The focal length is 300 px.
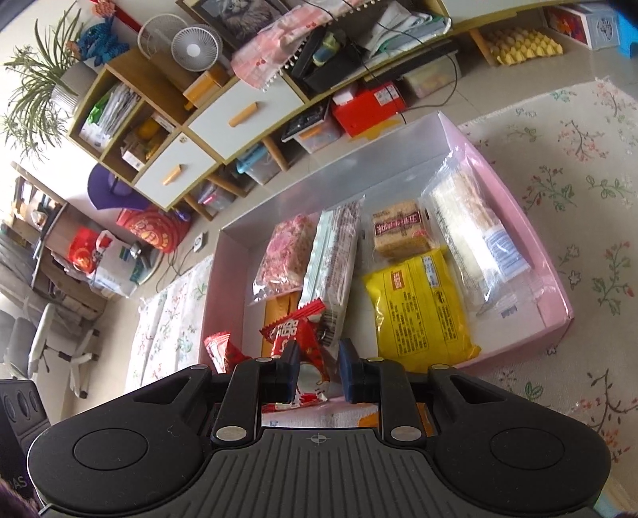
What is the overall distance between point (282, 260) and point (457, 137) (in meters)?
0.16

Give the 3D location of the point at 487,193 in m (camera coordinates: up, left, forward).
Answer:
(0.053, -0.107, 0.165)

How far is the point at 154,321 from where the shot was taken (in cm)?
39.1

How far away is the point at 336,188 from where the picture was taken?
0.26 meters

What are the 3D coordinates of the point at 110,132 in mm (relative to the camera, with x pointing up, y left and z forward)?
(509, 744, 768)

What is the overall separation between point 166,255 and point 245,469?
152.7cm

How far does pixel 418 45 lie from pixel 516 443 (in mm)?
900

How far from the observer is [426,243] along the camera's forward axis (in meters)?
0.19

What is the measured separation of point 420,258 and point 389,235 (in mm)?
30

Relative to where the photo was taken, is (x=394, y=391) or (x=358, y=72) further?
(x=358, y=72)

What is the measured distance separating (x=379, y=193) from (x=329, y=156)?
0.74 meters

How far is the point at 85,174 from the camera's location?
111.0 centimetres

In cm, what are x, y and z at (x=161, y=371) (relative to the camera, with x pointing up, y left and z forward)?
(-12.0, 19.9, 32.2)

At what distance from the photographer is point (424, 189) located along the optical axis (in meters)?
0.22

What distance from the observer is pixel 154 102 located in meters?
0.73

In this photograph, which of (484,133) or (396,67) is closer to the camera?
(484,133)

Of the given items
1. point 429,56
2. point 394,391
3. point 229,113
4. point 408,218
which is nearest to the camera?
point 394,391

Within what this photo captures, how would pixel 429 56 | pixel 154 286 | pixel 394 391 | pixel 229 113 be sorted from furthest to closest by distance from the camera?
1. pixel 154 286
2. pixel 229 113
3. pixel 429 56
4. pixel 394 391

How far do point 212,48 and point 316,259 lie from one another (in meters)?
0.92

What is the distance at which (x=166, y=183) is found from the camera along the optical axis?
982 millimetres

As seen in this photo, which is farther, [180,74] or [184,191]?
[184,191]

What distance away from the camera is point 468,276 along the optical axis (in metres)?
0.16

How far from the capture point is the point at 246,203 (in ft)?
3.58
